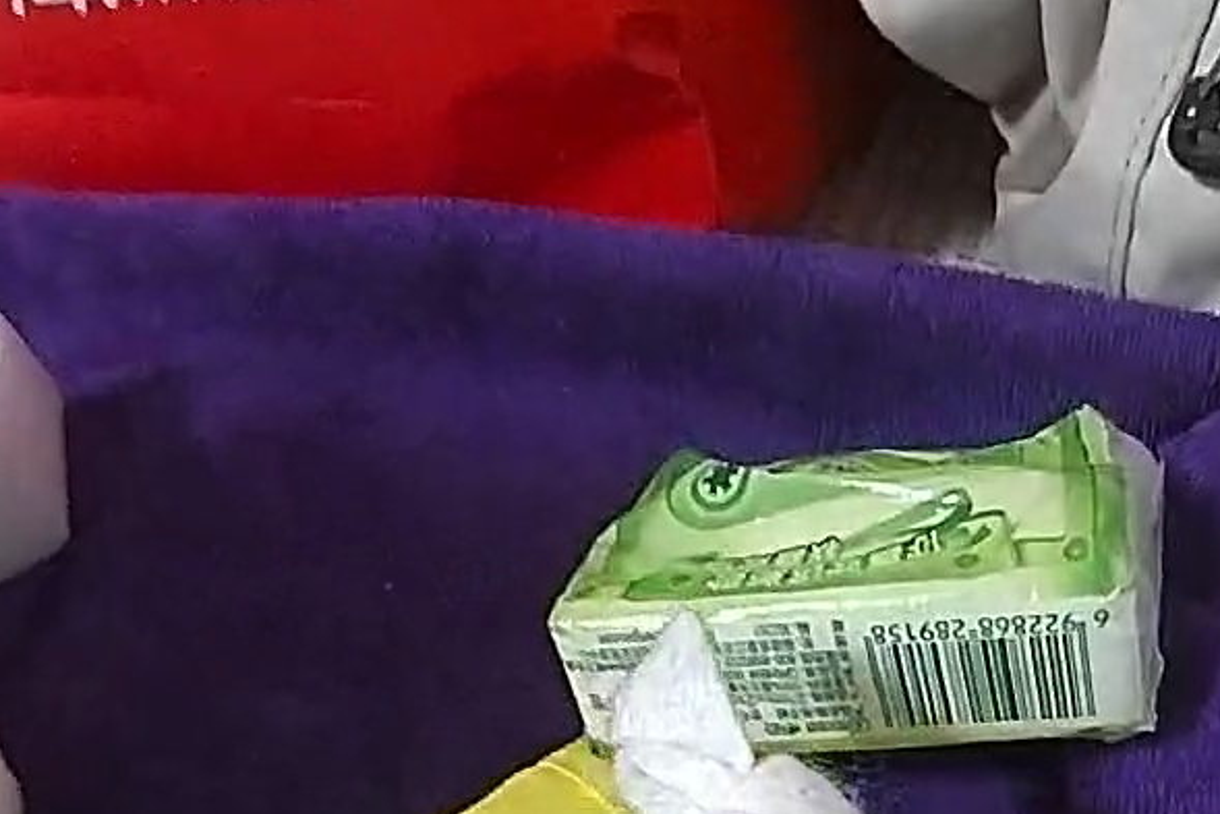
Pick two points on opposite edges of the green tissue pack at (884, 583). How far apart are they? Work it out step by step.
True size ≈ 7.6 cm
Endpoints: (557, 601), (1158, 569)
Size in pixels = √((1158 - 557)² + (601 - 569)²) = 602 px
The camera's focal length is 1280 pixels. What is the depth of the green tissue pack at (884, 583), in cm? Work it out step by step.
Distance from the camera = focal length × true size / size in pixels = 1280 × 7.6 / 602 = 16.2 cm
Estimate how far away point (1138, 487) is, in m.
0.16
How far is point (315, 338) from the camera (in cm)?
24.6
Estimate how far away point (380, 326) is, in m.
0.24
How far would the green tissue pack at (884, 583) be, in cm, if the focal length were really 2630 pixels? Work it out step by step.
Distance from the camera = focal length × true size / size in pixels = 2630 × 7.6 / 602 = 33.2 cm
